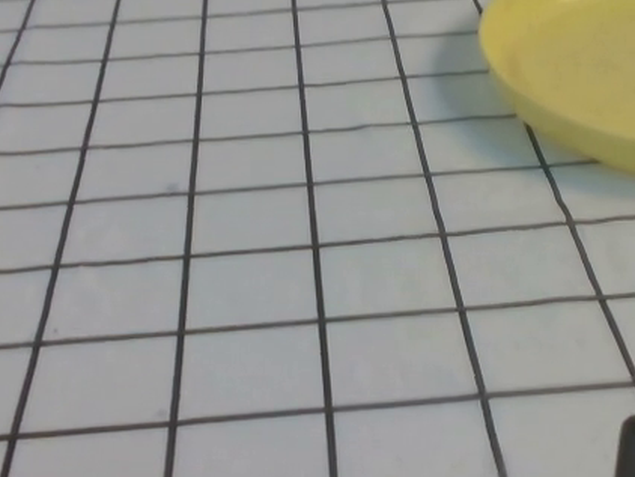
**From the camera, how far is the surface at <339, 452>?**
263 mm or so.

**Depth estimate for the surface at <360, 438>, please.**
It's 266 mm away.

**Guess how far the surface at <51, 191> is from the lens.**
Depth: 379 mm.

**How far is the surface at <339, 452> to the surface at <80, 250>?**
That's roughly 140 mm.

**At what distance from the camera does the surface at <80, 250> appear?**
347 mm from the camera.

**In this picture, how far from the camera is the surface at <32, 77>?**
Approximately 458 mm.

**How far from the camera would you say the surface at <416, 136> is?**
Roughly 393 mm from the viewpoint.

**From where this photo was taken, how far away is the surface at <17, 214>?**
368 mm or so.

